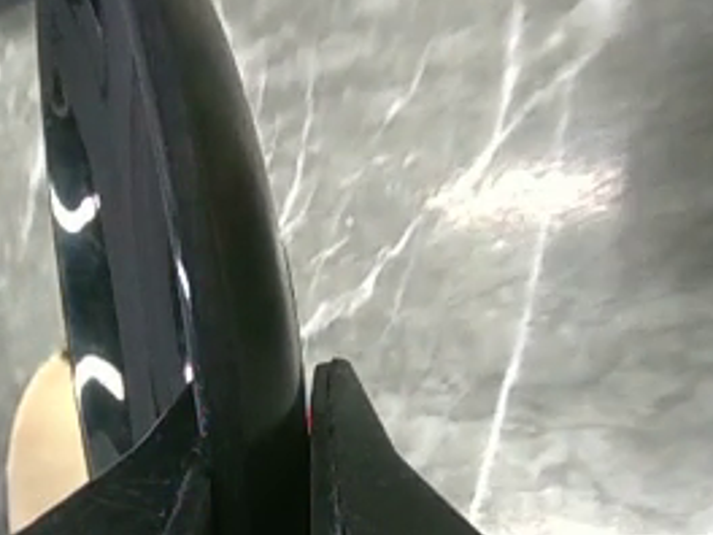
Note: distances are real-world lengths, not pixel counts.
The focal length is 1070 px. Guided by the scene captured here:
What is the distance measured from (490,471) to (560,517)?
0.026 meters

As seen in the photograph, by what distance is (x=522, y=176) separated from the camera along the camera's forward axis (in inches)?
12.02

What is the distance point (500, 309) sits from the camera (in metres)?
0.313

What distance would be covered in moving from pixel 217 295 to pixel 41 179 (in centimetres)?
39.2

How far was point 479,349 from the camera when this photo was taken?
31.9cm

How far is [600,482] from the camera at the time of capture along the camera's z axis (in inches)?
11.65

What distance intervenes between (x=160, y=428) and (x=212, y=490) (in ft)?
0.057

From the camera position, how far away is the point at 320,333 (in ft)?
1.188

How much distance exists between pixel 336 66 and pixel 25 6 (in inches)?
7.59

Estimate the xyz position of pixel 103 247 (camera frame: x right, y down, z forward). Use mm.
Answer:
(-52, -4, 216)

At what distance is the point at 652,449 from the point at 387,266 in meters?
0.101

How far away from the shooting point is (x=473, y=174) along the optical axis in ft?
1.037

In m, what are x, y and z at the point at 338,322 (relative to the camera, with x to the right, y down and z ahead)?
(-0.006, 0.018, 0.356)

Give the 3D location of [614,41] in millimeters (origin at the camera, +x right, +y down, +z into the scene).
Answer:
(68, -60, 283)

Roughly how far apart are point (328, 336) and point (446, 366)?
0.162 ft

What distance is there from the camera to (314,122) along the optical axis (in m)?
0.357

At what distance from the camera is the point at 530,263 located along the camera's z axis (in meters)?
0.305

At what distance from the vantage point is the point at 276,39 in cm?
36.5

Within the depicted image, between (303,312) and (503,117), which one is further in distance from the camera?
(303,312)
